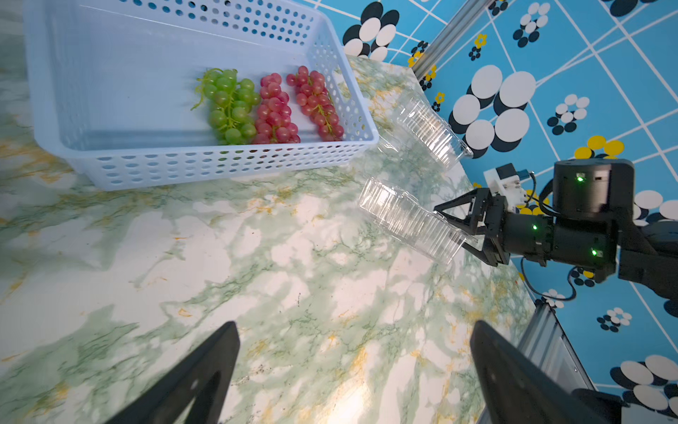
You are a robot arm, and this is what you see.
Looking through the wrist camera, the vertical separation between the gripper's forward line and the basket at pixel column 118, row 58 is 101 mm up.
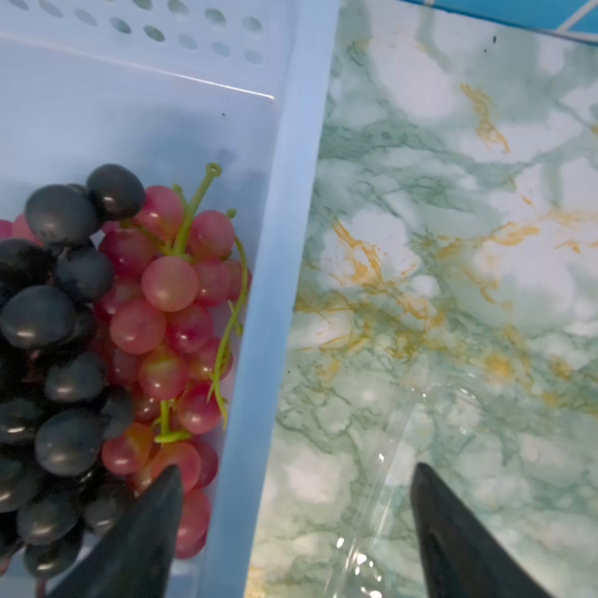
Looking through the wrist camera, the vertical separation between the gripper's forward line and the stem at pixel column 191, row 215 is 54 mm up.
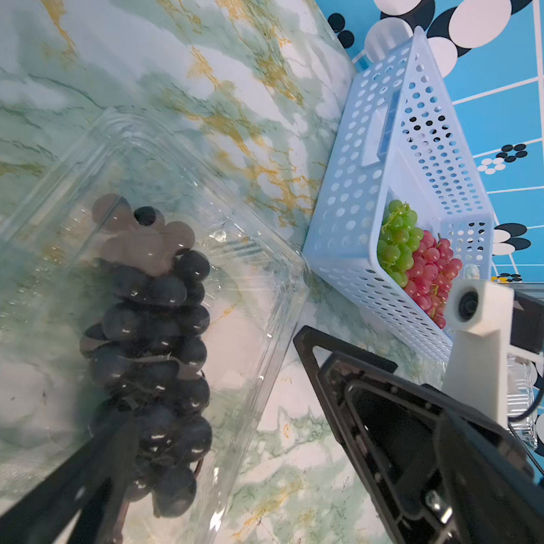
Looking through the wrist camera, the vertical separation between the gripper's forward line and the blue basket at pixel column 403, row 84 is 93 mm up.
